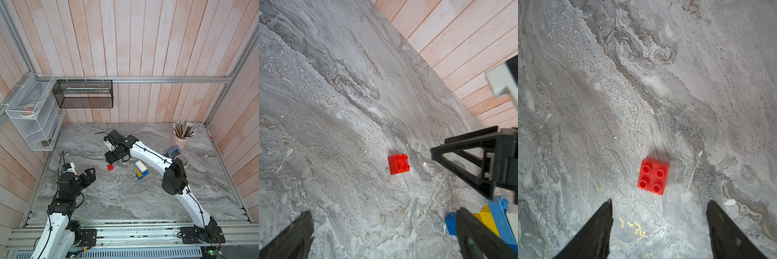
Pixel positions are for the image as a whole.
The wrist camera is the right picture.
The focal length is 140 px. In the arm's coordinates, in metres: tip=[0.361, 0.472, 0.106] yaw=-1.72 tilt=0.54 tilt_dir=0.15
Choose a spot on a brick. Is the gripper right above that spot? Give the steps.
Brick: pixel (653, 176)
Going straight down, the gripper lands at: (673, 175)
Gap right in the picture: about -0.022 m
Gap up in the picture: about 0.003 m
Picture right, in the arm's axes = (cos(yaw), sin(yaw)) = (cos(-1.72), sin(-1.72)) = (-0.149, -0.989)
Picture up, in the arm's axes = (-sin(yaw), cos(yaw)) = (0.989, -0.149)
Move = gap right * picture right + gap up * picture up = -0.022 * (-0.149, -0.989) + 0.003 * (0.989, -0.149) = (0.006, 0.021) m
New position = tip + move = (0.361, 0.472) + (0.006, 0.021) = (0.367, 0.493) m
Distance to move = sqrt(0.006^2 + 0.021^2) = 0.022 m
Lined up (within 0.02 m)? 0.022 >= 0.02, so no
